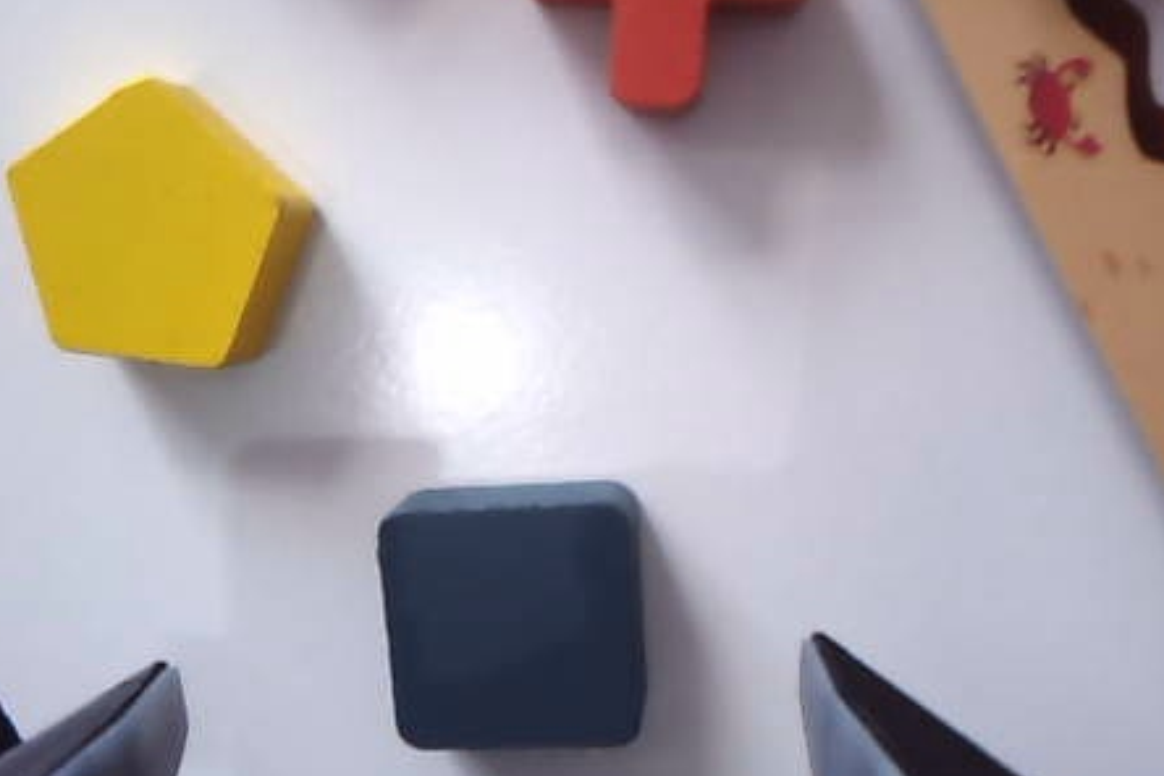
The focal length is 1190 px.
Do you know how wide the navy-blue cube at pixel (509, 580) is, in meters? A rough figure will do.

roughly 0.04 meters

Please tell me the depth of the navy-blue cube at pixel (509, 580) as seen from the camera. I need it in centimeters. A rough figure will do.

About 17 centimeters.

